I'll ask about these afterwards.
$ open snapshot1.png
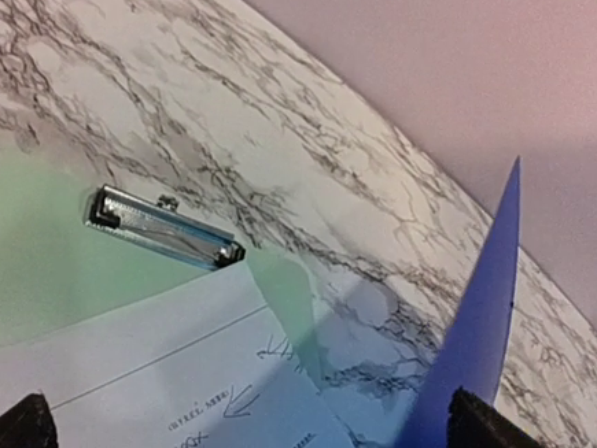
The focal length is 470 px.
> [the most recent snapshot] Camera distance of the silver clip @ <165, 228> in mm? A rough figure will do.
265 mm.
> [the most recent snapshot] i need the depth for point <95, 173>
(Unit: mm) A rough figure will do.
258 mm.
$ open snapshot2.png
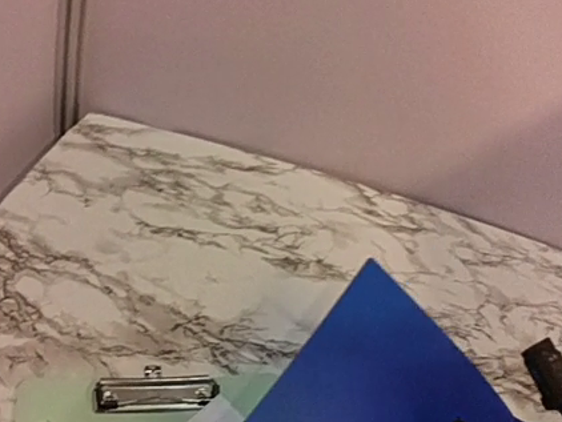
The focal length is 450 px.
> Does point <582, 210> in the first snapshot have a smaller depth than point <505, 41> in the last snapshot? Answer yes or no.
No.
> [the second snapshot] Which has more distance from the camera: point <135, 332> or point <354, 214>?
Point <354, 214>.
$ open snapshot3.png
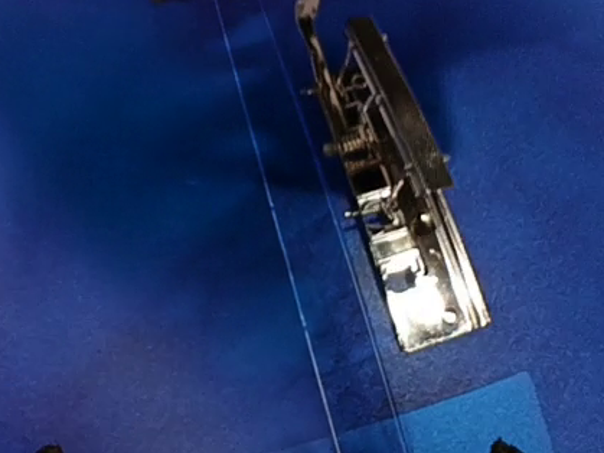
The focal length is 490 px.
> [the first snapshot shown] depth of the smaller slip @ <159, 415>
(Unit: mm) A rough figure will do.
200 mm.
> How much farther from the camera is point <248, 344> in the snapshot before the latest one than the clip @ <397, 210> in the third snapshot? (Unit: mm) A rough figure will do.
239 mm.
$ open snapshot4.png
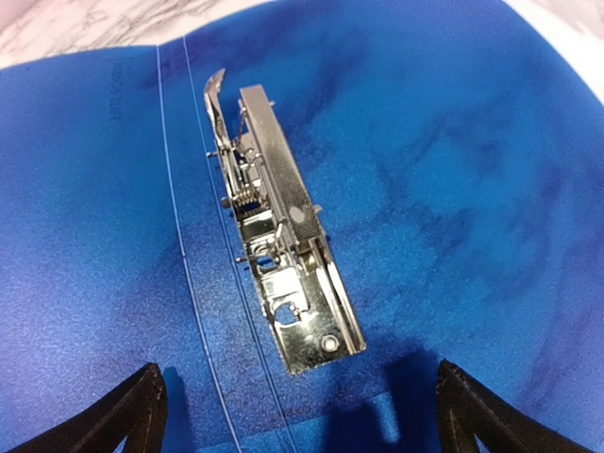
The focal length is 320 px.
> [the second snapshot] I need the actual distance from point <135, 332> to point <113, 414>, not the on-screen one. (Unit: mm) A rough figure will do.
84 mm.
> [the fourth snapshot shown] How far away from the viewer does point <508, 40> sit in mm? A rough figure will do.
166 mm.
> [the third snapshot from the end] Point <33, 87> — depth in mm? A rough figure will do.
521 mm.
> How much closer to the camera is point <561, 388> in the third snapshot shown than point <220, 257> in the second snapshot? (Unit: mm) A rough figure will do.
332 mm.
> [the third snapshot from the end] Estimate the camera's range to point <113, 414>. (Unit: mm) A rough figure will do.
301 mm.
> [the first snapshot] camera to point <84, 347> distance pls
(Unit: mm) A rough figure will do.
195 mm.
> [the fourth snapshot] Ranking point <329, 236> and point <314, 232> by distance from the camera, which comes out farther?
Point <329, 236>.
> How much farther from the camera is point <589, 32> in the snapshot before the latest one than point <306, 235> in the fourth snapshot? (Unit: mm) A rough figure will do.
115 mm.
